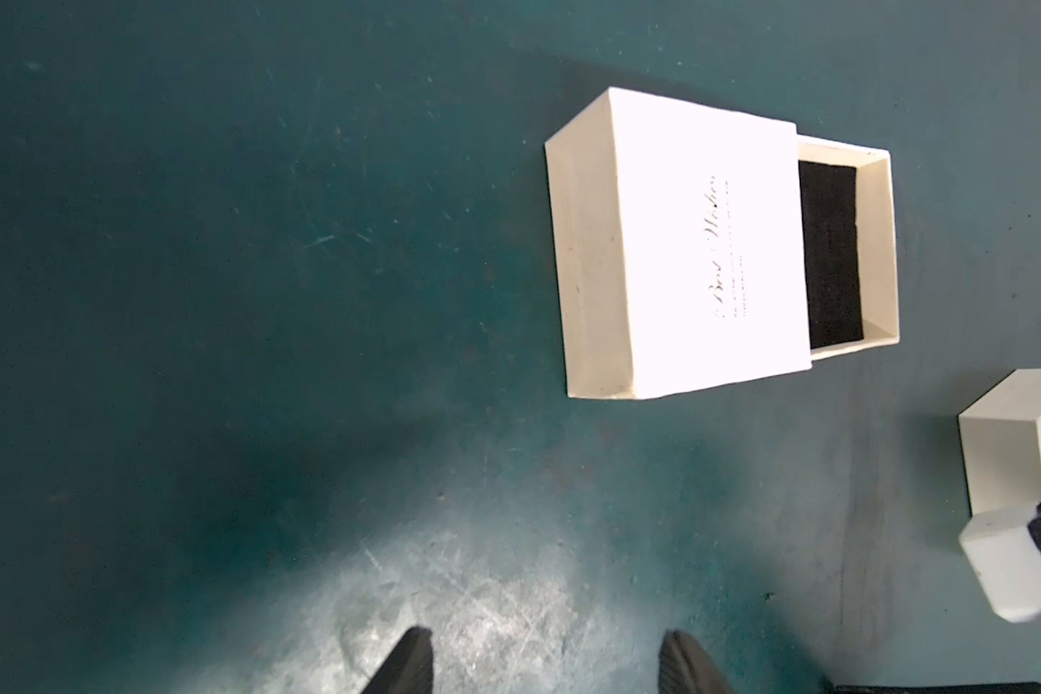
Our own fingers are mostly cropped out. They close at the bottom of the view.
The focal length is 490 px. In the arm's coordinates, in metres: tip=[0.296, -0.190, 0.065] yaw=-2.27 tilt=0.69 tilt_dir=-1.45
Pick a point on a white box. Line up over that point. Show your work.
White box: at (1030, 446)
Going straight down, the gripper lands at: (456, 572)
Offset right in the image: about 0.313 m
Offset up in the image: about 0.021 m
Image right, in the arm's axes = (cos(yaw), sin(yaw)) = (cos(-2.27), sin(-2.27)) = (-0.644, -0.765)
Image up, in the arm's axes = (-sin(yaw), cos(yaw)) = (0.765, -0.644)
Move = offset right * image right + offset up * image up = 0.313 * (-0.644, -0.765) + 0.021 * (0.765, -0.644) = (-0.186, -0.253) m
New position = tip + move = (0.296, -0.190) + (-0.186, -0.253) = (0.110, -0.443) m
Distance to move = sqrt((-0.186)^2 + (-0.253)^2) = 0.314 m
Lined up before moving (within 0.02 m)? 0.314 >= 0.02, so no
